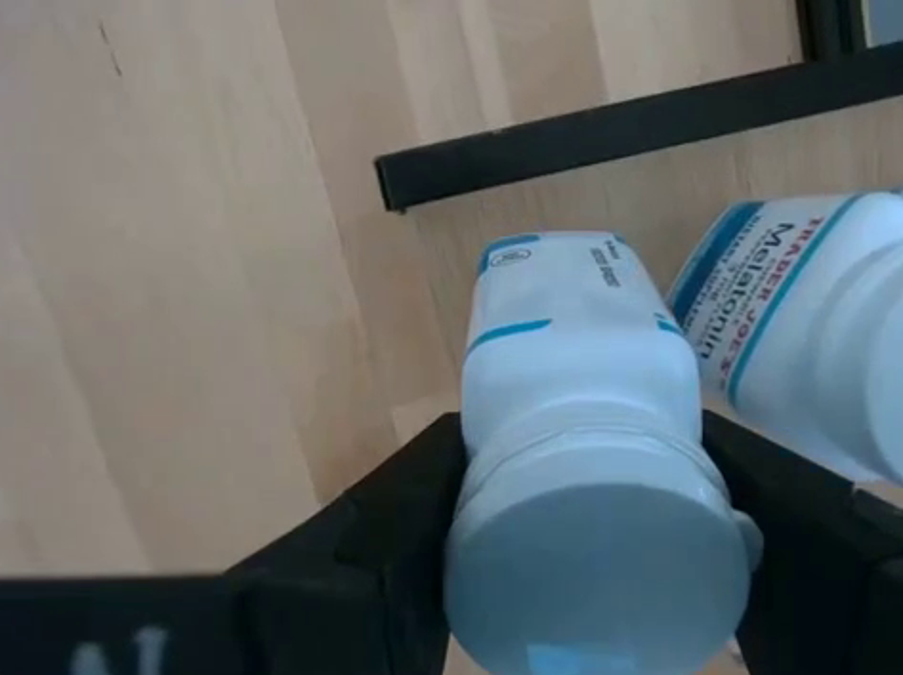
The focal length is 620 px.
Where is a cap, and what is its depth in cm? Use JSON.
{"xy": [602, 555], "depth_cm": 7.1}
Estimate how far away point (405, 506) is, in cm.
7.2
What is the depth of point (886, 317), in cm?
9.1
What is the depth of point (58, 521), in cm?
30.9
